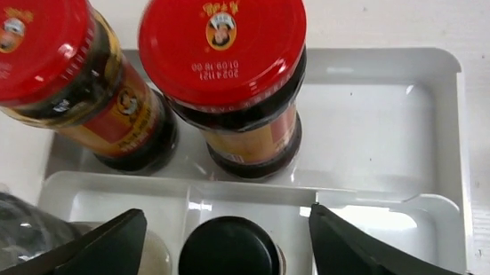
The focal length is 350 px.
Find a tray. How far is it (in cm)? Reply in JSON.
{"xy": [381, 160], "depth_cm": 24.2}
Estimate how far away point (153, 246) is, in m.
0.227
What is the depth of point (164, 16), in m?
0.135
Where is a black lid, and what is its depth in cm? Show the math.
Pixel: (229, 263)
Edge pixels: (179, 270), (279, 270)
Span in the image = 279 - 179 = 100 px
True span ≈ 4.0 cm
Distance = focal length × true span / span in the image = 350 × 4.0 / 100 = 14.0 cm
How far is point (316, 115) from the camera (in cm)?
25.7
